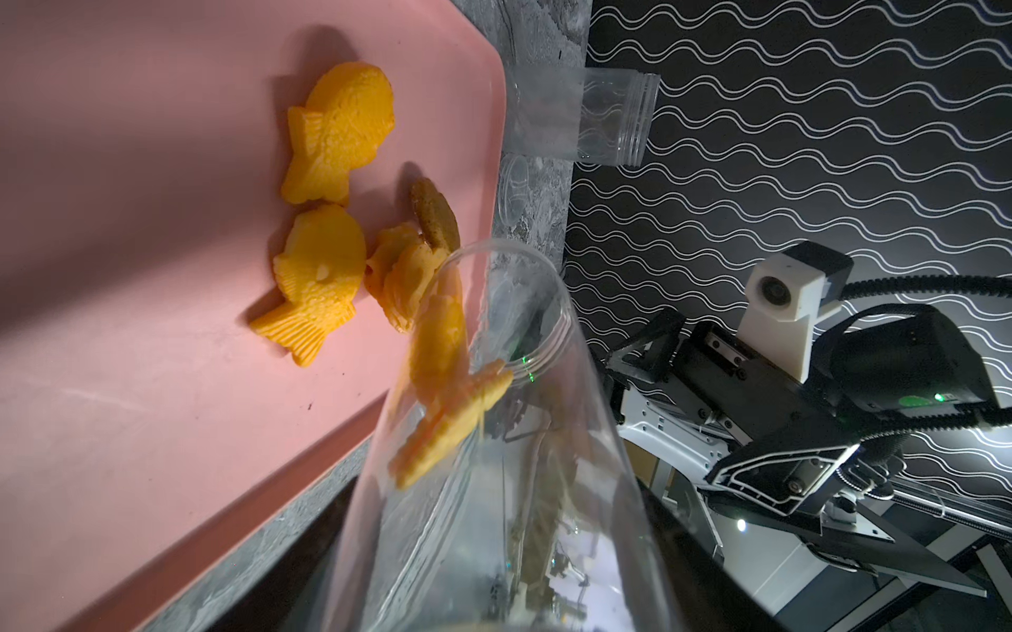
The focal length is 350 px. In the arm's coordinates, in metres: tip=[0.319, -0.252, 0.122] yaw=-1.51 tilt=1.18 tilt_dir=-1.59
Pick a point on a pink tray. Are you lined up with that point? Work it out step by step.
Pink tray: pixel (166, 428)
Going straight down, the gripper lands at: (235, 387)
Offset right in the image ≈ -0.022 m
Offset up in the image ≈ 0.002 m
Image right, in the arm's axes = (cos(yaw), sin(yaw)) = (cos(-1.51), sin(-1.51)) = (0.061, -0.998)
Image up, in the arm's axes = (-sin(yaw), cos(yaw)) = (0.998, 0.061)
Move = offset right × image right + offset up × image up = -0.022 × (0.061, -0.998) + 0.002 × (0.998, 0.061) = (0.001, 0.022) m
Target = tip + move = (0.319, -0.252) + (0.001, 0.022) = (0.320, -0.230) m
Length of the move = √(0.001² + 0.022²) = 0.022 m
Lined up (within 0.02 m)? 0.022 ≥ 0.02, so no
